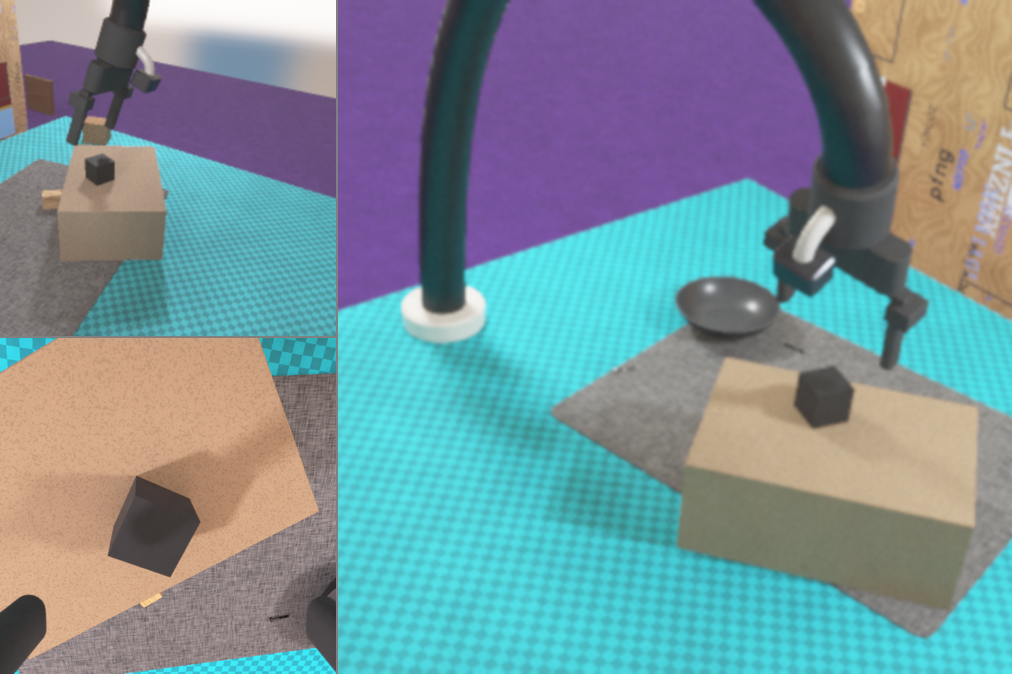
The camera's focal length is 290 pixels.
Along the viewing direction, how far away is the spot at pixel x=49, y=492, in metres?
0.173 m
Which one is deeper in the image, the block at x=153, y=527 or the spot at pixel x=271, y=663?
The spot at pixel x=271, y=663
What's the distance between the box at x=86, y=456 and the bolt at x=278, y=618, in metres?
0.305 m
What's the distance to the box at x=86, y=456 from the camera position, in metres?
0.167 m
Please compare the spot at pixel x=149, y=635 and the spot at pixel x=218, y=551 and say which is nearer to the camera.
The spot at pixel x=218, y=551
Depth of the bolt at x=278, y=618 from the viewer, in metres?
0.348 m
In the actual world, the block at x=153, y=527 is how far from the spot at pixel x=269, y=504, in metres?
0.086 m
